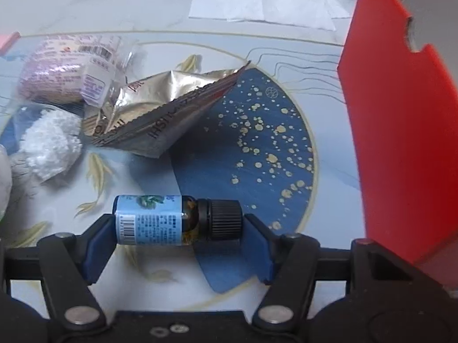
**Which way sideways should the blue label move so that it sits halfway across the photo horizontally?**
right

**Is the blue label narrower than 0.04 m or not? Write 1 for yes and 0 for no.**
1

